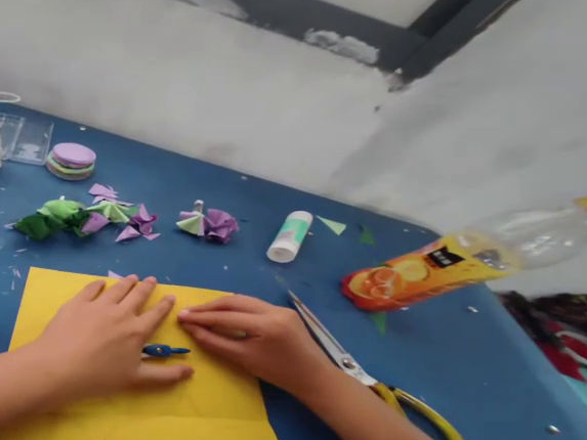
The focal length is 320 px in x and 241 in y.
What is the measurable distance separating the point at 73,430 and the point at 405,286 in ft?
1.181

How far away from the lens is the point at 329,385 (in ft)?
0.864

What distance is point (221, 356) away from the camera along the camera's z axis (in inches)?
10.52

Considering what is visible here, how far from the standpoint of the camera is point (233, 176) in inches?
21.76

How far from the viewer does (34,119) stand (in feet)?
1.260

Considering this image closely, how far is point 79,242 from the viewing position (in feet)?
0.924

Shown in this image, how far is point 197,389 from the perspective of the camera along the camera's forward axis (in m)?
0.241

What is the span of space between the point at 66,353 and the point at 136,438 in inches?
3.71

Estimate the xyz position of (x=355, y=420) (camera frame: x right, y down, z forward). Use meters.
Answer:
(0.045, 0.184, 0.261)

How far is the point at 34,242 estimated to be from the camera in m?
0.246

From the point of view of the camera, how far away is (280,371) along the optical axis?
0.260 m

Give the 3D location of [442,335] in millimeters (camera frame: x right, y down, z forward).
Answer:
(160, 187, 520)

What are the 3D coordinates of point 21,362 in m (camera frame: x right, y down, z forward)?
(-0.139, 0.108, 0.133)

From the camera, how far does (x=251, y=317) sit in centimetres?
26.3

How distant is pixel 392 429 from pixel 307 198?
0.420 metres
